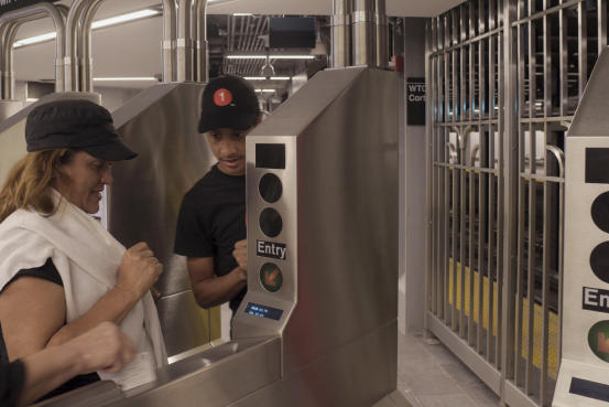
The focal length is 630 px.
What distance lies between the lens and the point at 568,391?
1261 millimetres

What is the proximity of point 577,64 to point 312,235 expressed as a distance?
2382 mm

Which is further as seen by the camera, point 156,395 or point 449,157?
point 449,157

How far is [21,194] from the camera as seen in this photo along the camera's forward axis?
4.51ft

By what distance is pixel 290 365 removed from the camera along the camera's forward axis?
1.48 metres

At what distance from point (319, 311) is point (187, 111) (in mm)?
944

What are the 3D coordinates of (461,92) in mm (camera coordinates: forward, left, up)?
(4292, -1074, 766)

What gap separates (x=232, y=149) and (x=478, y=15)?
8.48 feet

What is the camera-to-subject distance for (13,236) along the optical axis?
4.17ft

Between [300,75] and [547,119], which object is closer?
[547,119]

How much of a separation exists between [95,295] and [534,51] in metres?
2.82

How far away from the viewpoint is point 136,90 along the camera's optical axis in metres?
12.7

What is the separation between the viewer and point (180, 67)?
215 cm

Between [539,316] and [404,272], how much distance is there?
169 cm

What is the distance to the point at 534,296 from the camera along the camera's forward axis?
11.5 ft

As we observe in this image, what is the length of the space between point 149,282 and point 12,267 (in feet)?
0.94

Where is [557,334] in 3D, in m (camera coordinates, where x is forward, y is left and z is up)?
(3.35, -1.29, -0.66)

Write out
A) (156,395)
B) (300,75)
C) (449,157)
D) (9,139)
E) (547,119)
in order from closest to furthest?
(156,395), (9,139), (547,119), (449,157), (300,75)

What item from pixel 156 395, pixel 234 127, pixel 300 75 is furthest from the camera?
pixel 300 75

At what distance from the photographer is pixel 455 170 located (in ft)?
14.6

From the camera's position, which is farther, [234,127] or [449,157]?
[449,157]

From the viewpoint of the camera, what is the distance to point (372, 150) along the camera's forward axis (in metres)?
1.67

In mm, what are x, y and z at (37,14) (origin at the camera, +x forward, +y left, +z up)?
(2786, 1237, 873)
